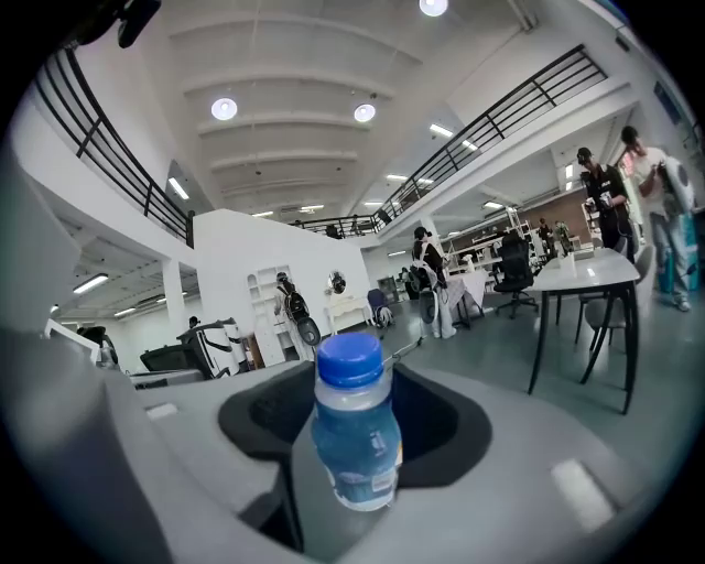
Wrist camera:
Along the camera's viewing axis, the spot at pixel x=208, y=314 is 2.9 m out.
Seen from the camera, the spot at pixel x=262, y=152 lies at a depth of 4.5 m.
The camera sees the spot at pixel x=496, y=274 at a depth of 2.2 m.
